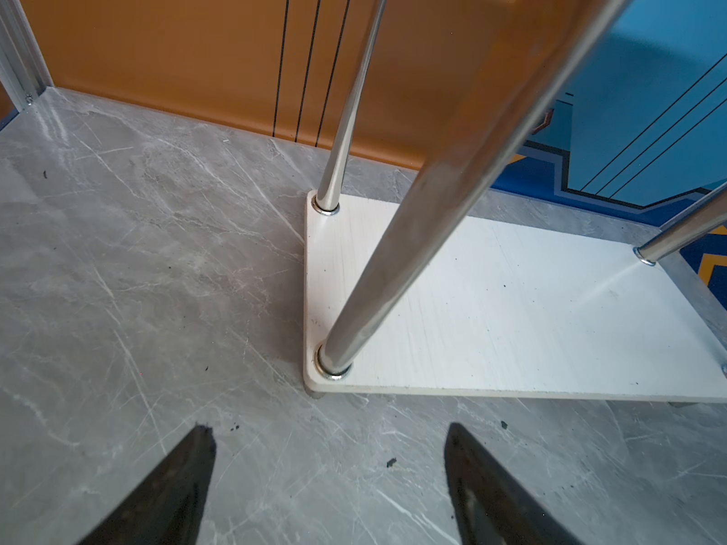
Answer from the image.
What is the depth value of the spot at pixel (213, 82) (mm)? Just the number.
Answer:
421
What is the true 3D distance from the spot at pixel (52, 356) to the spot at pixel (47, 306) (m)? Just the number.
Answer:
0.047
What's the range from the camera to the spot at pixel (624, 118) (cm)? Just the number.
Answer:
54.2
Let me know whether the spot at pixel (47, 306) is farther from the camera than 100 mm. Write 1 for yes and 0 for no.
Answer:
1
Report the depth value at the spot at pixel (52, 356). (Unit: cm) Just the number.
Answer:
22.1
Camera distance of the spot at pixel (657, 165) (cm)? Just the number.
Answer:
62.2
